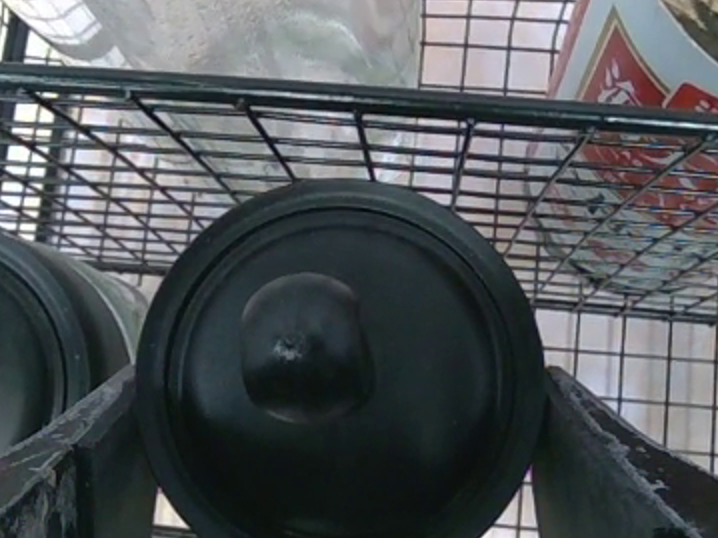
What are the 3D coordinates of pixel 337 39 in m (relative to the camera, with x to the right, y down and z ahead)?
(-0.003, -0.031, 0.117)

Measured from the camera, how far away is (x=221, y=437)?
0.118m

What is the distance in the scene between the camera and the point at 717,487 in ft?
0.307

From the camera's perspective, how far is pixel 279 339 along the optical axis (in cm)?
10.1

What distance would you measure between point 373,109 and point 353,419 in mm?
42

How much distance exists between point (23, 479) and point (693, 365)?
0.765 feet

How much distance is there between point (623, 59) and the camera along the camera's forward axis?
0.393 ft

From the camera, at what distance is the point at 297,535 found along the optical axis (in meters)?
0.120

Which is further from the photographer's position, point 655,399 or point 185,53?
point 655,399

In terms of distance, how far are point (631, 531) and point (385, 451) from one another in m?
0.035

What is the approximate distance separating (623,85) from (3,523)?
97 mm

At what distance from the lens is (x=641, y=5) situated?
108mm

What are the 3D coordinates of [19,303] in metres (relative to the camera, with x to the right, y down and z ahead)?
(-0.058, 0.006, 0.148)

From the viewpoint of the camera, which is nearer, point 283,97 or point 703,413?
point 283,97

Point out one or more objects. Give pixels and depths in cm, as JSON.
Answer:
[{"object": "black cap", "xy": [341, 305], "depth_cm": 10.3}]

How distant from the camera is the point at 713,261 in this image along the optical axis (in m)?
0.177

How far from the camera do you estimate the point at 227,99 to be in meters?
0.100

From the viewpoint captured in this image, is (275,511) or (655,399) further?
(655,399)
